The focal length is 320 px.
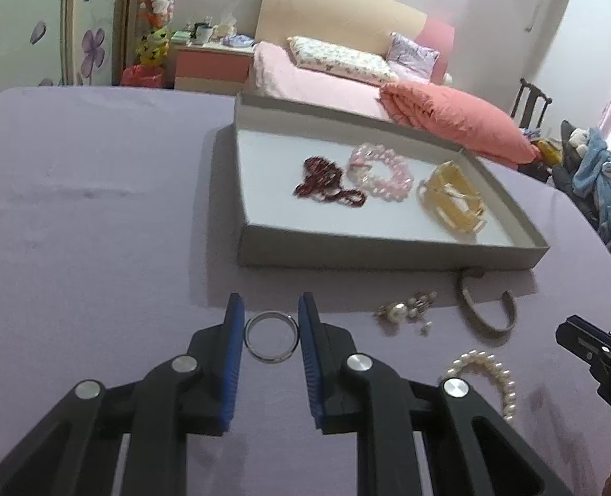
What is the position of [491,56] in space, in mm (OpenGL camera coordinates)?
(1691, 1611, -2085)

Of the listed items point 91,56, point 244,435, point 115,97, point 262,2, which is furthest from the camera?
point 262,2

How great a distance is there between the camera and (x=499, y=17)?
1.812 m

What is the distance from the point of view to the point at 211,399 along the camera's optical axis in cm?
6.7

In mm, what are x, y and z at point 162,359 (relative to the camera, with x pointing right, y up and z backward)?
(-70, -57, -143)

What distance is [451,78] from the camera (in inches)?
85.42

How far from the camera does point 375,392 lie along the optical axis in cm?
6.8

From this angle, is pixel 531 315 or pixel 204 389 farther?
pixel 531 315

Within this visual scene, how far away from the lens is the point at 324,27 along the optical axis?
1752 millimetres

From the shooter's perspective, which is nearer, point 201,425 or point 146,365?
point 201,425

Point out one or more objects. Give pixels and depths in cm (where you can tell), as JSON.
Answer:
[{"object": "yellow bangle", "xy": [451, 197]}, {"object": "pink bead bracelet", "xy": [380, 172]}, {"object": "silver cuff", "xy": [484, 310], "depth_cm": 23.4}, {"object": "silver ring", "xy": [271, 337]}, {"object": "dark red bead string", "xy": [325, 184]}, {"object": "white pearl bracelet", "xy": [489, 379]}]

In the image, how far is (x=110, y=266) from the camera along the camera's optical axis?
167mm

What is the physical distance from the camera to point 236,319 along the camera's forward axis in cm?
9.8

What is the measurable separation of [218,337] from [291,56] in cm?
200.1

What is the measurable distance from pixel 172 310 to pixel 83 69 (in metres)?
1.628

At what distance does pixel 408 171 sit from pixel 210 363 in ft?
1.027

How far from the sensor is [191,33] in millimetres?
1542

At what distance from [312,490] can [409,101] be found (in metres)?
1.481
